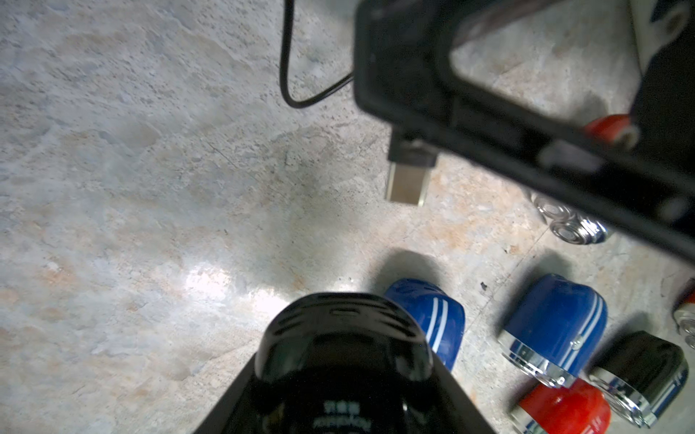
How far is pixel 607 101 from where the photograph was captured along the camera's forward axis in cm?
16.6

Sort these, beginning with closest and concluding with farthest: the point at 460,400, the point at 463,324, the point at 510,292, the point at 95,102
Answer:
the point at 460,400 → the point at 95,102 → the point at 463,324 → the point at 510,292

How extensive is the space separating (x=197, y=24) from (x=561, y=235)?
237 mm

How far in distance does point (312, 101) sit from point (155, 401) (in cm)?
18.0

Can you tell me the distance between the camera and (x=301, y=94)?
0.12 metres

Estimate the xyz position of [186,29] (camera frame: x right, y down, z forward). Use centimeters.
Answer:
(-7.0, -8.1, 11.0)

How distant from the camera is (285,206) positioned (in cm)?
13.4

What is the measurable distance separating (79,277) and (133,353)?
45 mm

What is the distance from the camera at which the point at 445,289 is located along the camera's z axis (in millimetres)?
168

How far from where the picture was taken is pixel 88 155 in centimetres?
11.1

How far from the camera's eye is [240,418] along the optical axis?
61 millimetres

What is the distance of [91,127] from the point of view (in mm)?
109

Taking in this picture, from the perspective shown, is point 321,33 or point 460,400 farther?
point 321,33

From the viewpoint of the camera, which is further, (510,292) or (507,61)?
(510,292)

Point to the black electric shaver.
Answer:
(341, 327)

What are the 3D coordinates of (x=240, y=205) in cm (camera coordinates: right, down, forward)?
(-5.4, -0.8, 12.9)

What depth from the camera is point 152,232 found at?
12.3 cm

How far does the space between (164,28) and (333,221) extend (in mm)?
114
